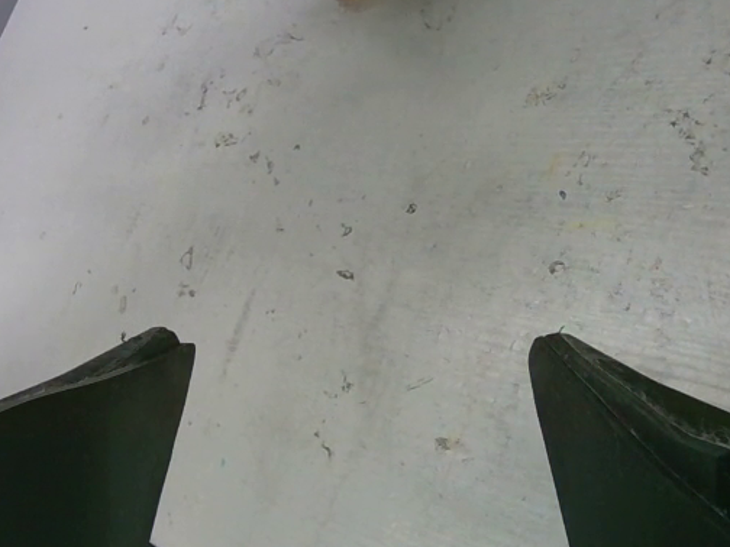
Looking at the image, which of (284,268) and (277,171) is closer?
(284,268)

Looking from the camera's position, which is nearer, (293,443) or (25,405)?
(25,405)

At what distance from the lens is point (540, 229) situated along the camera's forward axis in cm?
25.5

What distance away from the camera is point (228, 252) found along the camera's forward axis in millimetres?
360

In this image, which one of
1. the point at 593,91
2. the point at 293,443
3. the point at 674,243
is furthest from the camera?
the point at 293,443

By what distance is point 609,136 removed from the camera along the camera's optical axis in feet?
0.824

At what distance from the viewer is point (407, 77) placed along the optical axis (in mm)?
325

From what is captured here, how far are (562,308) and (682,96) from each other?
95 millimetres

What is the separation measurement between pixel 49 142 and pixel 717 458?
0.579 m

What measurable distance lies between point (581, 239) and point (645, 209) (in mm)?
25

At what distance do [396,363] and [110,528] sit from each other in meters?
0.177

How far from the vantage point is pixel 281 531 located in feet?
0.914

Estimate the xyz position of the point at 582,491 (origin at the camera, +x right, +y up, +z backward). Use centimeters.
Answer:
(4.0, -4.0, -11.5)

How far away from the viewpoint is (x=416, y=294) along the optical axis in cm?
27.9

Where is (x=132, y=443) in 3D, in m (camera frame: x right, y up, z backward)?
(-0.043, -0.031, -0.116)

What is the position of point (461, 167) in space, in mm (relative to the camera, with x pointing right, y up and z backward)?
(44, 49, -287)

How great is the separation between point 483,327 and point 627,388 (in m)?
0.154

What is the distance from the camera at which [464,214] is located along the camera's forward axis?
27.8 centimetres

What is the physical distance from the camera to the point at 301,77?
1.226ft

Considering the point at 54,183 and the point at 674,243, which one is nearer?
the point at 674,243

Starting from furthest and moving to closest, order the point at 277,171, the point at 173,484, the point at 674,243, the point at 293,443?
the point at 277,171 → the point at 173,484 → the point at 293,443 → the point at 674,243

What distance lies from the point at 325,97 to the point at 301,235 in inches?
3.33

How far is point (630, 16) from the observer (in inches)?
10.33
